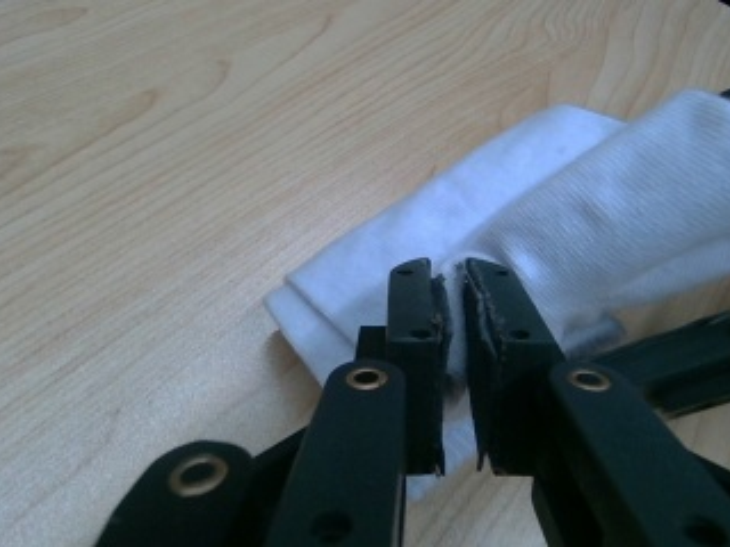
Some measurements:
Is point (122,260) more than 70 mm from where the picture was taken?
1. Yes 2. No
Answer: 1
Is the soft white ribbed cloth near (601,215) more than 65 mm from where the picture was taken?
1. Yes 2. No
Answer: 1
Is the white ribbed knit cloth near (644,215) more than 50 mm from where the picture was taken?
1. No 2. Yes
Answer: 2
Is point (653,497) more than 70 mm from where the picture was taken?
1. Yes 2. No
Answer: 2
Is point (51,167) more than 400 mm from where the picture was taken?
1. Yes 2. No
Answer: 2
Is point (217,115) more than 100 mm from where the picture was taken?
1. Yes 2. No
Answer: 1
